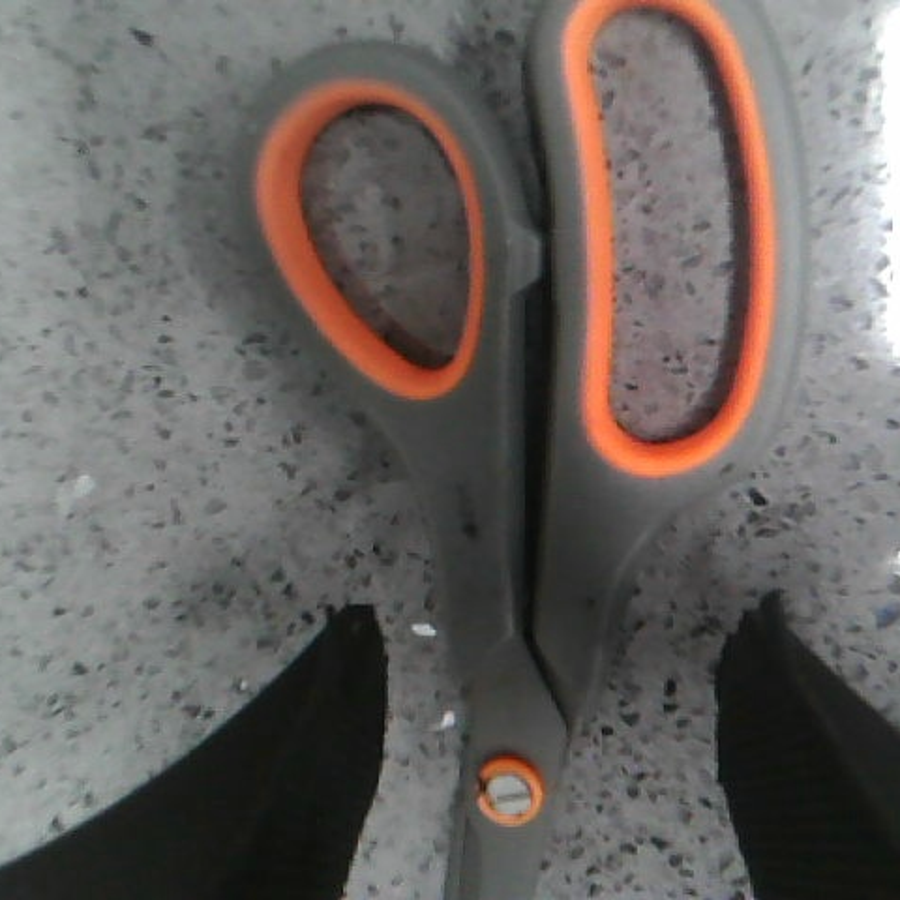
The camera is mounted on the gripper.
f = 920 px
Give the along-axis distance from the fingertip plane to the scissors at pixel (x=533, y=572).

2.3 centimeters in the pointing direction.

